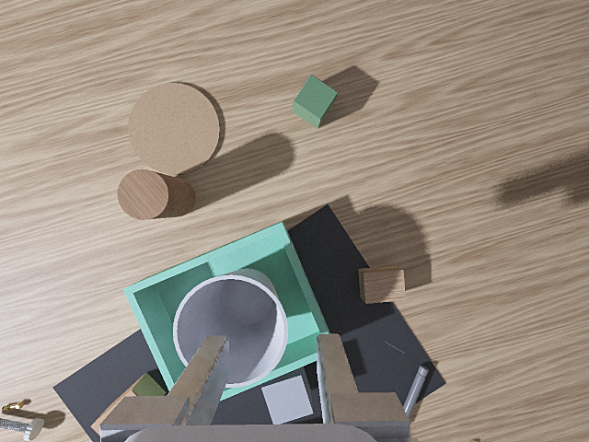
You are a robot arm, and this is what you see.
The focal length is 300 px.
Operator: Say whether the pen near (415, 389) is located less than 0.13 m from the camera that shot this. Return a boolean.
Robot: false
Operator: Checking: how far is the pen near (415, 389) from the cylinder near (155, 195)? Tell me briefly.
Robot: Best guess: 0.322 m.
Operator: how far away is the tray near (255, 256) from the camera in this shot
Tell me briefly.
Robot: 0.310 m or so.
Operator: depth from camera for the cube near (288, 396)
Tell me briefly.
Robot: Approximately 0.280 m.
